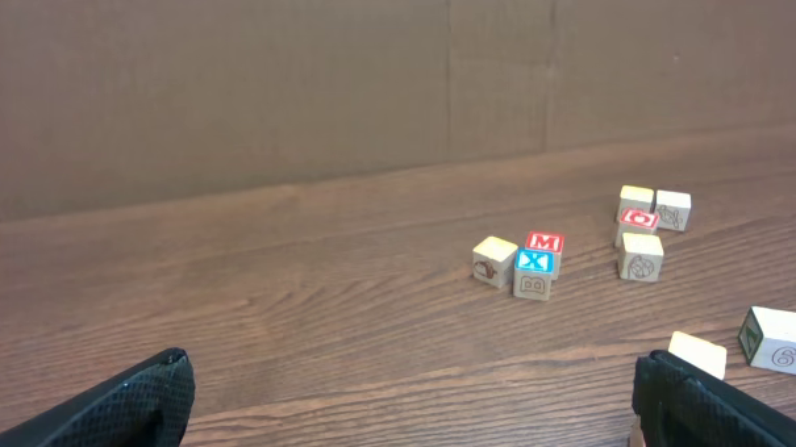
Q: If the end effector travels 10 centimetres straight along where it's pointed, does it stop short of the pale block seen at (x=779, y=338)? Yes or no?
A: yes
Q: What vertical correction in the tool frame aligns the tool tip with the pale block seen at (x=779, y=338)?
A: down: 11.5 centimetres
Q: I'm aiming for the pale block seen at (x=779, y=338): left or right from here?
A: right
